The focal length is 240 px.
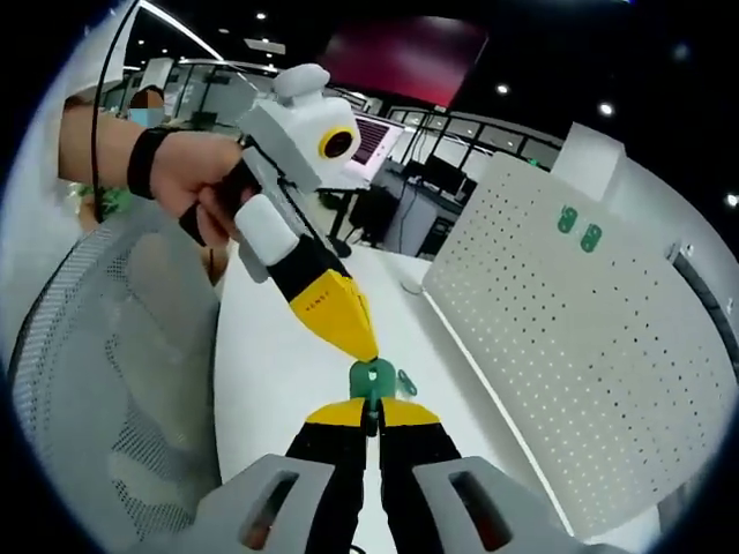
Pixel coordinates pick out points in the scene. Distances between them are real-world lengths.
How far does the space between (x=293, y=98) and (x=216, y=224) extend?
0.317 ft

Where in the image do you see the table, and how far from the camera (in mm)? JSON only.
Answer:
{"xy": [261, 369], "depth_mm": 259}

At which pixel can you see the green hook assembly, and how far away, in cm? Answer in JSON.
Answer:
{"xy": [378, 380], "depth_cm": 12.0}

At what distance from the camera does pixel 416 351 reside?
0.401 metres

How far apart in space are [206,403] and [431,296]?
1.604ft

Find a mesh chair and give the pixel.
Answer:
(127, 359)

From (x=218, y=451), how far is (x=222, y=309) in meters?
0.200

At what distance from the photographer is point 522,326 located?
0.348 metres

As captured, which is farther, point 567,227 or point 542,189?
point 542,189

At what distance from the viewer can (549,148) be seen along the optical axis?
2.534m

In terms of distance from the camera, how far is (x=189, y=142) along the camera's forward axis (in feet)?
0.371

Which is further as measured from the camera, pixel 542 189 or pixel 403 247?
pixel 403 247

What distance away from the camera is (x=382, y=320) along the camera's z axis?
1.422ft

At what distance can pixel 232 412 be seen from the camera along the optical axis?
0.200 metres

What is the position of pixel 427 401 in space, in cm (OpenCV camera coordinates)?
(8.0, 16.8, 32.2)

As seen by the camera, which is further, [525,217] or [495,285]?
[495,285]

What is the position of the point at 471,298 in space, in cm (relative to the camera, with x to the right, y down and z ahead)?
(19.3, 2.5, 45.1)

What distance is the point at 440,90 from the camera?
454mm

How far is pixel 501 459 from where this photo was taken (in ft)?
0.865

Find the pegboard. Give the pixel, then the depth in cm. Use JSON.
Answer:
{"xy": [567, 346], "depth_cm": 27.1}

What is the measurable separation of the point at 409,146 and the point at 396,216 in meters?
3.476
